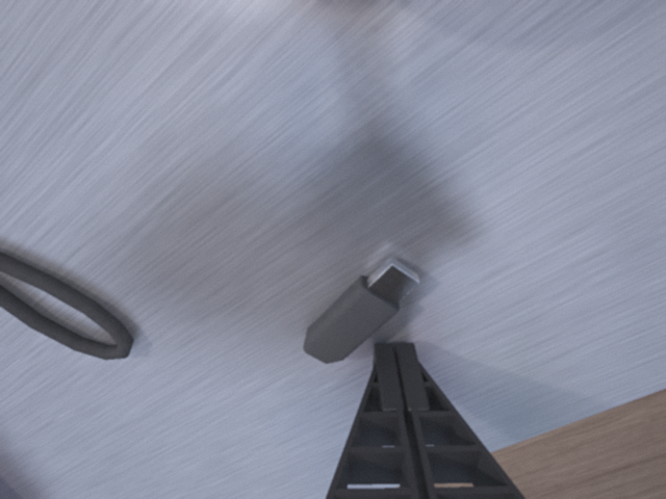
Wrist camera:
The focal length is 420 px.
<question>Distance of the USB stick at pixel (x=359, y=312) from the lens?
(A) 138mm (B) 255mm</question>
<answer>(A) 138mm</answer>
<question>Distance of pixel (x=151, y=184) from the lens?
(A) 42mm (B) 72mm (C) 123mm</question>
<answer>(C) 123mm</answer>
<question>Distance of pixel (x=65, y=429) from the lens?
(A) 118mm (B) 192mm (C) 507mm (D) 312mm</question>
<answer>(B) 192mm</answer>
